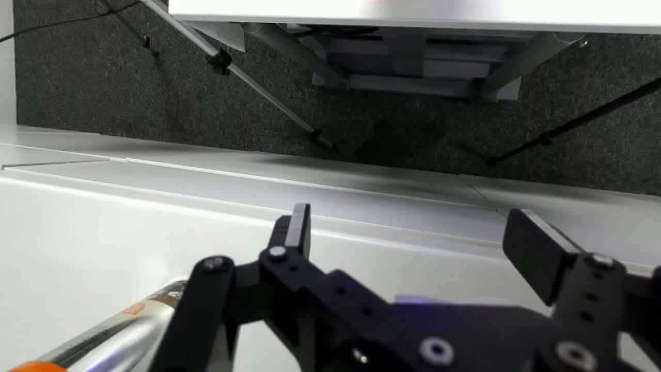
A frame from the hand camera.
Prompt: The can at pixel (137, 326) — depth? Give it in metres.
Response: approx. 0.243 metres

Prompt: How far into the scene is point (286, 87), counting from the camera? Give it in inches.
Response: approx. 46.4 inches

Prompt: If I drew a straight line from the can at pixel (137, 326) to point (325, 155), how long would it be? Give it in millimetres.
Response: approx. 964 millimetres

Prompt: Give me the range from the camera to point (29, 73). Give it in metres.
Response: approx. 1.549 metres

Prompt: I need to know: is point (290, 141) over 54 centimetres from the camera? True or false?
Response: true

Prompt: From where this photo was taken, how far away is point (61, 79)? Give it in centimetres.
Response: approx. 149.3 centimetres

